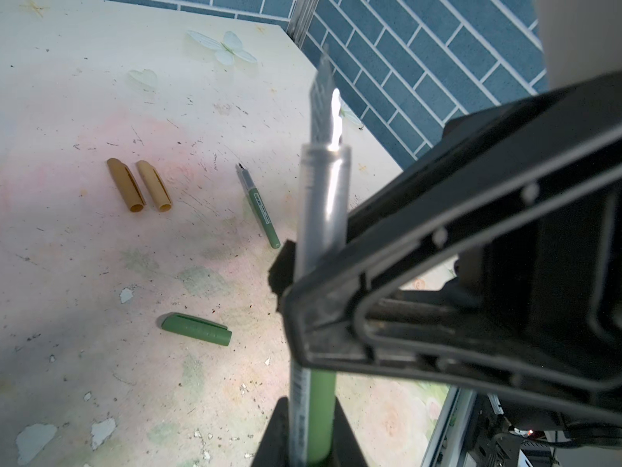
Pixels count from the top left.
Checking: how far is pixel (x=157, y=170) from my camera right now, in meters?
From the lens, pixel (x=157, y=170) is about 0.293 meters away.
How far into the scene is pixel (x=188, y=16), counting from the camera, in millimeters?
In this image, the depth of pixel (x=188, y=16) is roughly 491 millimeters.
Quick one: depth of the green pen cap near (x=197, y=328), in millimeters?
Seen from the camera, the green pen cap near (x=197, y=328) lies at a depth of 227 millimeters.
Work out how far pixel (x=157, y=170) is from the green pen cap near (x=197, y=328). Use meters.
The vector from pixel (x=157, y=170) to the green pen cap near (x=197, y=328) has a length of 0.172 meters.
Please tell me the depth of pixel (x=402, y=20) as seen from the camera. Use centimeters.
From where the picture was taken, pixel (x=402, y=20) is about 55.8 centimeters away.
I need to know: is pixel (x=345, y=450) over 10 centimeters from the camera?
No
